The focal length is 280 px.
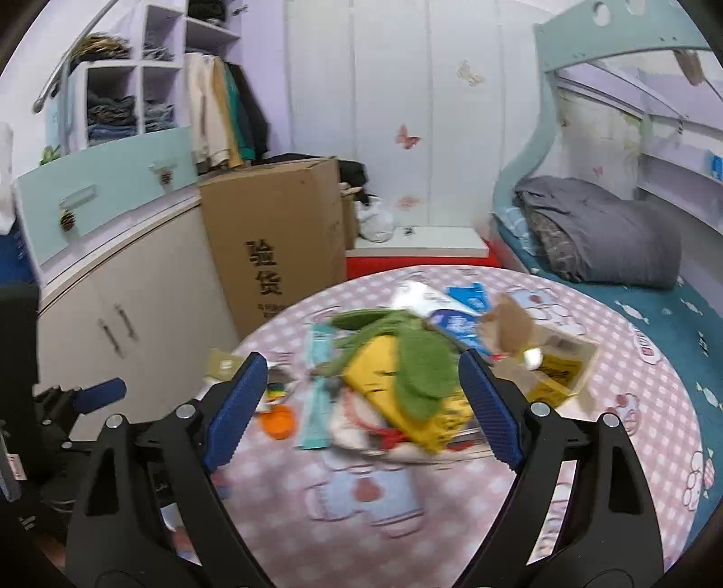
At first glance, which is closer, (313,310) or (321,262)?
(313,310)

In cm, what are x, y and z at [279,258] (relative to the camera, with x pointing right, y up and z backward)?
(-28.4, 6.8, -90.5)

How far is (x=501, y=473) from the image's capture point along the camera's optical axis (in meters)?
0.15

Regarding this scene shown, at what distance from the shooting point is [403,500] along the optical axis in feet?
0.47

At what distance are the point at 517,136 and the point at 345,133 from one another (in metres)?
0.92

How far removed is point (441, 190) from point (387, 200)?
29.5 cm

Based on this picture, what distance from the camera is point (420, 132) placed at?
126.6 cm

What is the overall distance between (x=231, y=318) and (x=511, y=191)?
59.92 inches

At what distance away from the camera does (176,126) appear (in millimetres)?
796

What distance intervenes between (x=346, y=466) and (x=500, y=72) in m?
1.64

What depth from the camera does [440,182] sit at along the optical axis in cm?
138.2

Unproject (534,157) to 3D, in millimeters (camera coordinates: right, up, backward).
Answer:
(928, 657, -1200)

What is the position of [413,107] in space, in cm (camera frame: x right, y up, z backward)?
(25.0, 86.0, -120.5)

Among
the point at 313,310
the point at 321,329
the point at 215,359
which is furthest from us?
the point at 313,310

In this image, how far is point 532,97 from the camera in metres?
1.05

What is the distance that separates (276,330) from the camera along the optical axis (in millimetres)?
318

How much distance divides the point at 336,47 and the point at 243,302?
4.355 feet

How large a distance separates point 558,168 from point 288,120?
4.943 feet

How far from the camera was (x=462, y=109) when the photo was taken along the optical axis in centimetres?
117.0

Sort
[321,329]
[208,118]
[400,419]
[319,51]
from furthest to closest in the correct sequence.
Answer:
[319,51], [208,118], [321,329], [400,419]

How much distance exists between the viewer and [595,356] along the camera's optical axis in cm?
12.6

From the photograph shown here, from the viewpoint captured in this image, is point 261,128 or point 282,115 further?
point 282,115

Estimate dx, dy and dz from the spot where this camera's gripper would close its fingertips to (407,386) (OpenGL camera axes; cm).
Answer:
(2.6, -3.0, -3.2)

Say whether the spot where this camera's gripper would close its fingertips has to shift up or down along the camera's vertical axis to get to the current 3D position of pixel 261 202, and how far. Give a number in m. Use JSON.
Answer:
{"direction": "up", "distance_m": 0.272}

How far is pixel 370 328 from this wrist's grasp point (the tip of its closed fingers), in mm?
73

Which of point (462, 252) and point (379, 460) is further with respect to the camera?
point (462, 252)

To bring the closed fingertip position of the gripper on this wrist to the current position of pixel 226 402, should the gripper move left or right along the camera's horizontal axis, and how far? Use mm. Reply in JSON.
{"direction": "left", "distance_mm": 45}
